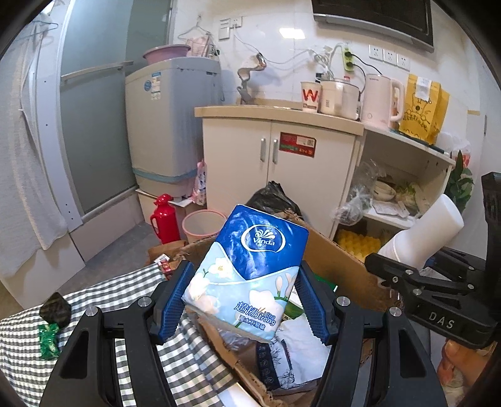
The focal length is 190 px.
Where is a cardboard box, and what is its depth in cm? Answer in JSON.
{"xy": [327, 260], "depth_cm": 31.0}
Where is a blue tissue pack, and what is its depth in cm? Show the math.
Pixel: (242, 283)
Endpoints: (205, 256), (292, 288)
Apparent size = √((292 − 205)² + (288 − 256)²) = 93 px
Real size ≈ 5.0 cm
Distance from the camera = focal length × real size / apparent size = 190 × 5.0 / 93 = 10.2 cm
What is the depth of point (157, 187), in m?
1.066
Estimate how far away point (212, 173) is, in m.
0.964
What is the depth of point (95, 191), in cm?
95.2
